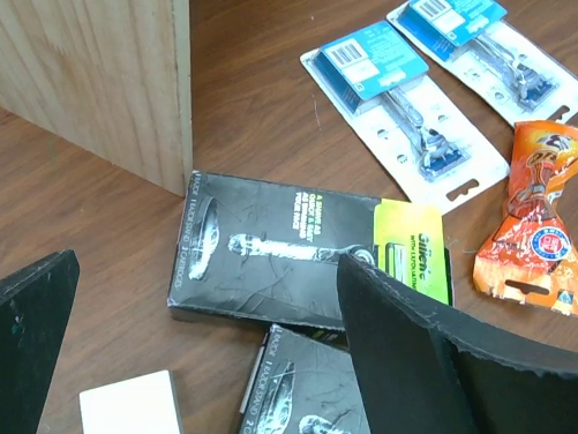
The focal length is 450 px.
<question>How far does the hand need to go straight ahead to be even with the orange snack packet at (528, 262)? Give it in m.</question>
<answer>0.100 metres.</answer>
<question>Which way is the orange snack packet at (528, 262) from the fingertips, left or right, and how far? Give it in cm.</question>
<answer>23.5 centimetres right.</answer>
